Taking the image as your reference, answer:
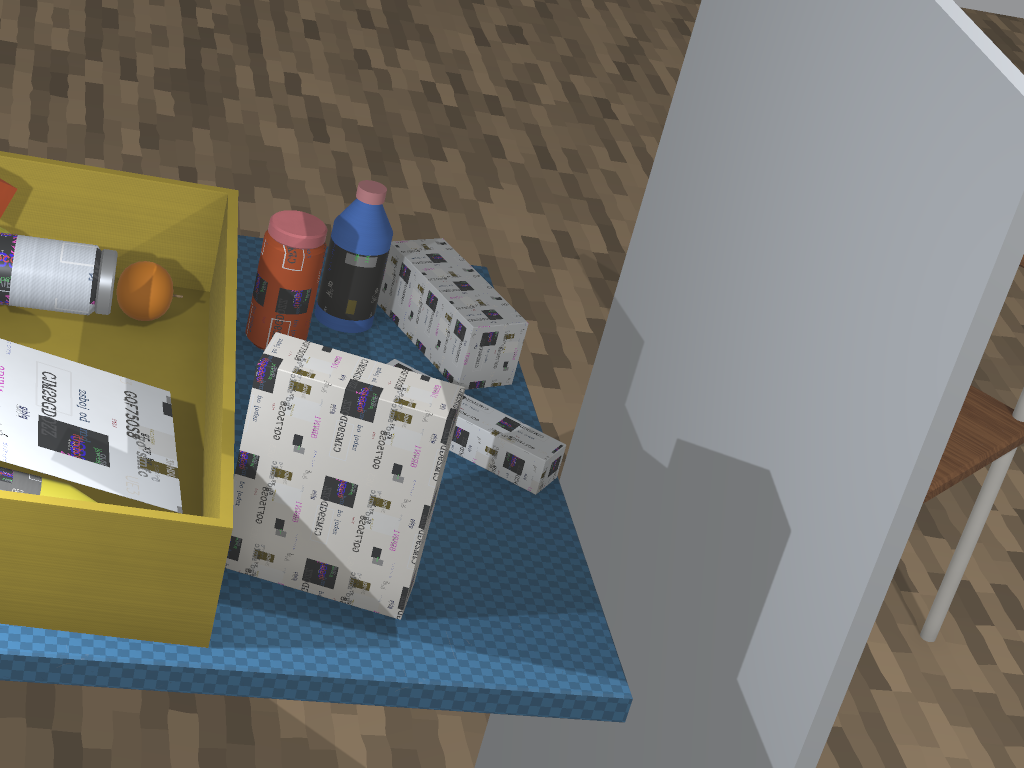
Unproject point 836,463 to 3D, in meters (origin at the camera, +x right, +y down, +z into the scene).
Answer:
(0.282, 0.069, 1.772)

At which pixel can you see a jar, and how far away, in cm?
(56, 275), 191.0 cm

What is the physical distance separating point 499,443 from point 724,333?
271 mm

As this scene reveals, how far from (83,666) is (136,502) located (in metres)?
0.220

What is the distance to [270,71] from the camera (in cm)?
503.3

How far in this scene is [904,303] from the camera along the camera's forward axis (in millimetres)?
1679

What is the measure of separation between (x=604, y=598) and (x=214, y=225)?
2.047ft

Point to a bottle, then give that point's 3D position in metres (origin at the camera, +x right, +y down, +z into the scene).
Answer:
[355,262], at (-0.161, -0.125, 2.102)

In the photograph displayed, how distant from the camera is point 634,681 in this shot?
2.205m

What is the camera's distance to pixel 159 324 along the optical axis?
2061mm

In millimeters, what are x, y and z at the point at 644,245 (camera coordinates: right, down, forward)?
(152, -158, 2331)

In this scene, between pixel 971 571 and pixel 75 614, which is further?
pixel 971 571

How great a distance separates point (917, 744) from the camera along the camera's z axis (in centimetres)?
328.7

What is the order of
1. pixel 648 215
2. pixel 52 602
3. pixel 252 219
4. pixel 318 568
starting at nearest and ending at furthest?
pixel 52 602
pixel 318 568
pixel 648 215
pixel 252 219

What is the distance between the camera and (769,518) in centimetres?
190.0

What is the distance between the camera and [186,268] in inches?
83.71

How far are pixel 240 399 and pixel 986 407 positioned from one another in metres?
1.711

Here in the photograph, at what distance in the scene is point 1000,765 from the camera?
3.291 meters

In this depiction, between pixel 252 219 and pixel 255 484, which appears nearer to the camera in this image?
pixel 255 484
